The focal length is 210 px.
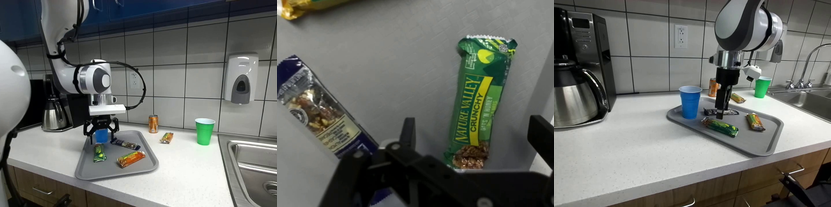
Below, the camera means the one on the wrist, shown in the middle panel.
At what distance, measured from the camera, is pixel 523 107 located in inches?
8.20

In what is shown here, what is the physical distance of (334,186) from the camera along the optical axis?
0.288 feet

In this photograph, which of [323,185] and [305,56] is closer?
[305,56]

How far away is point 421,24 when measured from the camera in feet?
0.606

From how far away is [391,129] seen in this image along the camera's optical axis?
0.219 m

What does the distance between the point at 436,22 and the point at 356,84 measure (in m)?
0.094

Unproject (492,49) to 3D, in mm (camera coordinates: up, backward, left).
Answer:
(47, -175, -66)

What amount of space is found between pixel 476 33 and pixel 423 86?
69 mm

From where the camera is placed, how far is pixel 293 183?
0.242 meters

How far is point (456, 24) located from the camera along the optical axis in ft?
0.602

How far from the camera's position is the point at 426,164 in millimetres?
90

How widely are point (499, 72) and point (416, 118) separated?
0.092 meters

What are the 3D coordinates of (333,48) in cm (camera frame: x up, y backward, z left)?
(4.9, -19.3, 7.2)

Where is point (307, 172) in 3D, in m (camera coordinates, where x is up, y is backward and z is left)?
(-0.074, -0.237, 0.115)

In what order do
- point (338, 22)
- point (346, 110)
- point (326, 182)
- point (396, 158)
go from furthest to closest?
point (326, 182)
point (346, 110)
point (338, 22)
point (396, 158)

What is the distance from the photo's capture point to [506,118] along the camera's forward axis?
21.3 centimetres

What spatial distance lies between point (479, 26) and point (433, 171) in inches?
5.75

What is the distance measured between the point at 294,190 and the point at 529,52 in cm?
28.5

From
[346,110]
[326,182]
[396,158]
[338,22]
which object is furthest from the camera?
[326,182]

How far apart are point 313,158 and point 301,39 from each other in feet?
0.397

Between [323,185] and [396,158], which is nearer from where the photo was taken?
[396,158]

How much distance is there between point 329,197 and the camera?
82 mm

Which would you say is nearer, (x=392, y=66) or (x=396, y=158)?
(x=396, y=158)
